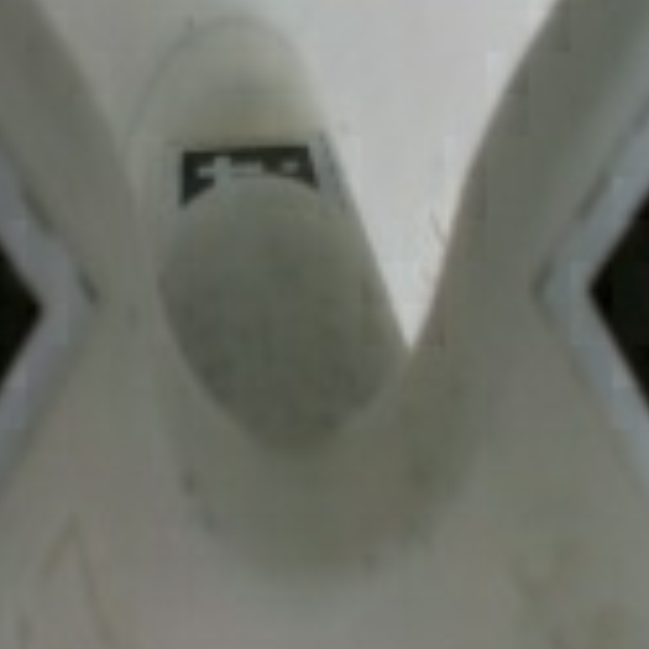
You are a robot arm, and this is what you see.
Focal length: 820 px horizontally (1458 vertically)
depth to the spot at [185, 49]: 156 mm
distance from camera to the spot at [285, 86]: 149 mm
distance from camera to the spot at [96, 39]: 155 mm
nearest pick (the spot at [2, 583], the spot at [285, 13]): the spot at [2, 583]
camera-to-spot at [327, 646] distance: 65 mm
measured depth of the spot at [604, 583]: 67 mm
direct distance the spot at [604, 583]–the spot at [96, 39]: 118 mm
